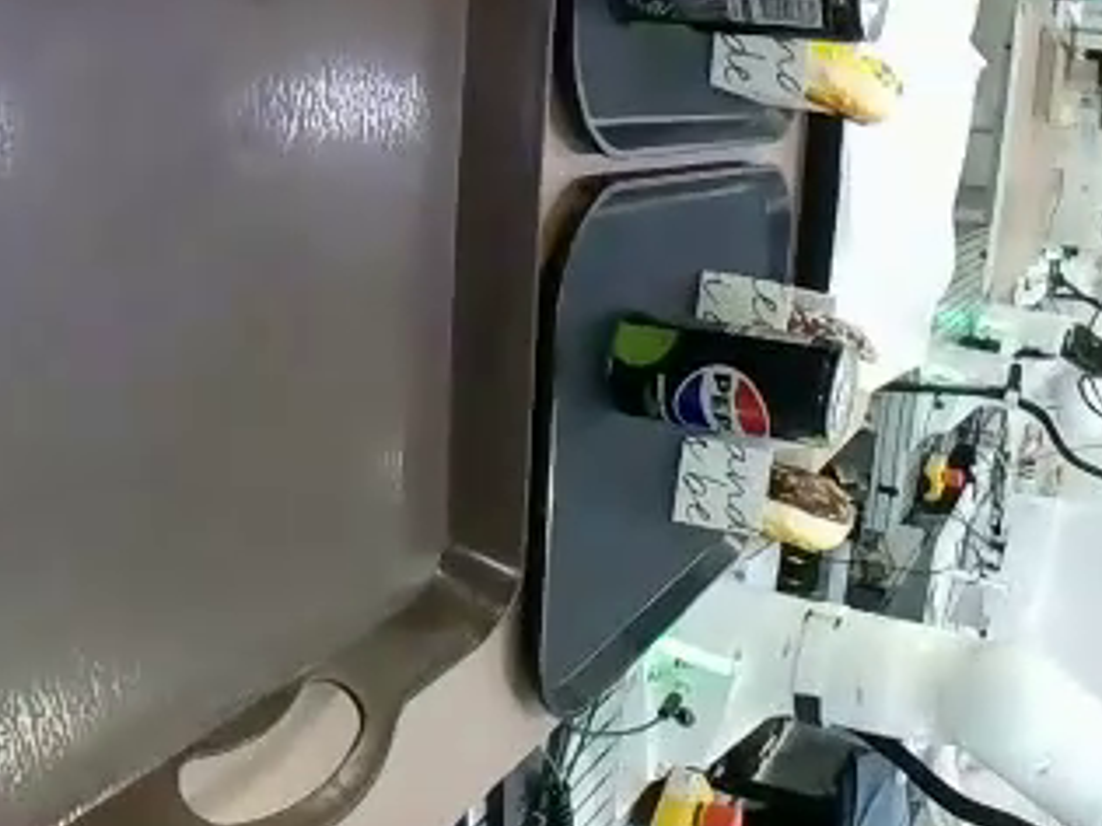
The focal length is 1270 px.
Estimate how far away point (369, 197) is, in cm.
39.7
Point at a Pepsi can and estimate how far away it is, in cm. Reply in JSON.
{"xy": [711, 379], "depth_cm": 59.4}
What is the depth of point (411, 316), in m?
0.436
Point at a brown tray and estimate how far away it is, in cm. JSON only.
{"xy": [201, 82], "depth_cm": 30.9}
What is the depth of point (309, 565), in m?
0.407
